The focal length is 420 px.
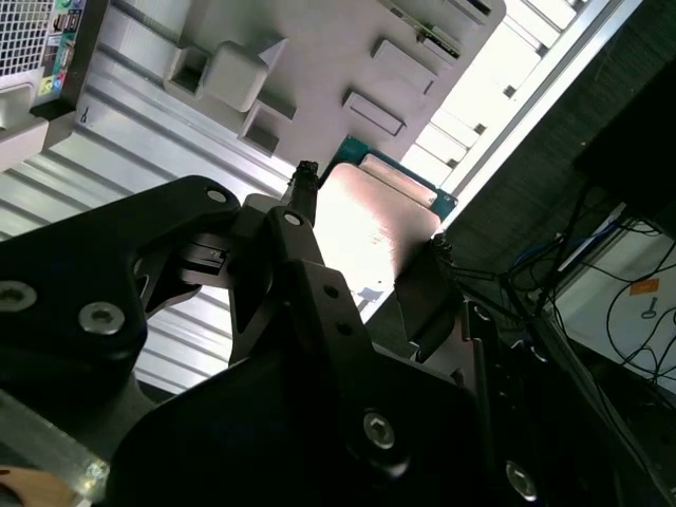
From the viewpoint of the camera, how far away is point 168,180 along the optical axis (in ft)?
1.363

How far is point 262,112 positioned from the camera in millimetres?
372

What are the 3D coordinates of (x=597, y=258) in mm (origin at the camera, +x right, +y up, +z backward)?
(811, -21, -1290)

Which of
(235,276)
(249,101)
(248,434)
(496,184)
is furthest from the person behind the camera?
(496,184)

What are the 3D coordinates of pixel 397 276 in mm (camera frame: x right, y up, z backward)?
(22, -9, -152)

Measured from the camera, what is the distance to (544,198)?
4.369ft

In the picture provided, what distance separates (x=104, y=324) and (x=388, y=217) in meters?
0.096

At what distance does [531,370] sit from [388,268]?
0.195 feet

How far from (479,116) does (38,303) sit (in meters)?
0.389

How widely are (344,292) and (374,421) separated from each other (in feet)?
0.101

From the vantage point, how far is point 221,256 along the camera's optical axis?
0.338ft

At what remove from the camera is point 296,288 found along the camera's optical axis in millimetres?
85

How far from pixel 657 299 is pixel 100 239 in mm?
1723

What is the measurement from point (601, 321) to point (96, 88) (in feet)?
5.233

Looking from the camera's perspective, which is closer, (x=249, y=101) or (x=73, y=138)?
(x=249, y=101)

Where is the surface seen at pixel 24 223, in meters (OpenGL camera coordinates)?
(-0.330, 0.030, -0.440)

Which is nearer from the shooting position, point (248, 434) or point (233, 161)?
point (248, 434)

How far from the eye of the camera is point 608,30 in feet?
1.129

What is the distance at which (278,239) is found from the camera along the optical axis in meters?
0.098

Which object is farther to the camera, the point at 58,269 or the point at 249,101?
the point at 249,101

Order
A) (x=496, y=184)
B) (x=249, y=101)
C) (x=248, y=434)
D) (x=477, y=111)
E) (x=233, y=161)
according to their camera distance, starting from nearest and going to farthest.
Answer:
(x=248, y=434)
(x=249, y=101)
(x=477, y=111)
(x=233, y=161)
(x=496, y=184)

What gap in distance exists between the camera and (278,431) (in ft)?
0.212

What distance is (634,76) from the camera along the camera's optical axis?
1.138 metres
